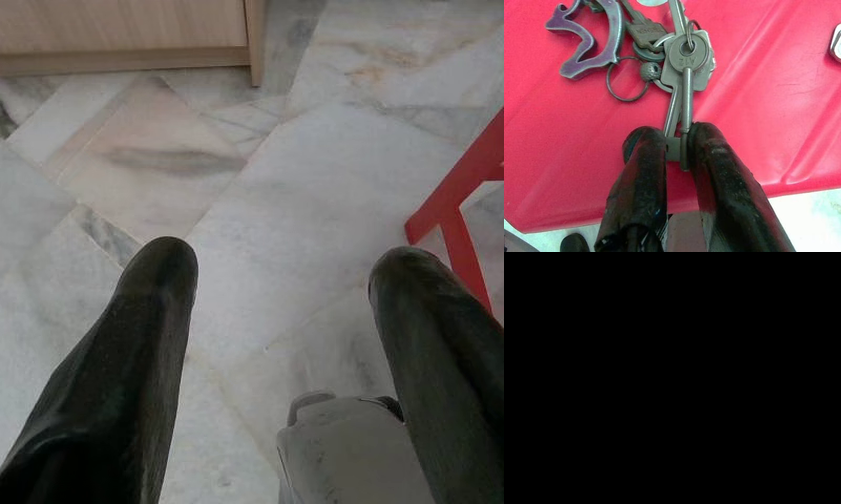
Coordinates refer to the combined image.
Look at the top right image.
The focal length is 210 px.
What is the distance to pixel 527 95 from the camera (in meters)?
0.118

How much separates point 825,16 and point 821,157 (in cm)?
9.2

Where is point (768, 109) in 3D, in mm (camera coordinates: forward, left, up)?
(104, -50, 7)

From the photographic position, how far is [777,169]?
0.098 meters

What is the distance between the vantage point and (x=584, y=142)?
109 millimetres

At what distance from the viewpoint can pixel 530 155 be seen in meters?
0.112

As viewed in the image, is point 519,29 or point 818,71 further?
point 519,29

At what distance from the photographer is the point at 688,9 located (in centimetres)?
11.2

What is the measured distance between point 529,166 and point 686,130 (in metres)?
0.084

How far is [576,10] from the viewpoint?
115 millimetres

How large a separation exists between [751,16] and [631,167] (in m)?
0.102

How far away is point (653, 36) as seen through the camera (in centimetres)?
10.5

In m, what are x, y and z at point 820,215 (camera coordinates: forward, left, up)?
(0.511, -0.376, -0.227)

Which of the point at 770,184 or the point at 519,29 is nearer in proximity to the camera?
the point at 770,184

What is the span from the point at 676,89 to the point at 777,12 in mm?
67

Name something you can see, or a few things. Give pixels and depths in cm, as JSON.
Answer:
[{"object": "keys", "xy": [678, 58], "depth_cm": 10.6}]

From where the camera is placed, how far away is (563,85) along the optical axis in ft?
0.382

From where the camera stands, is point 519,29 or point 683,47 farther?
point 519,29
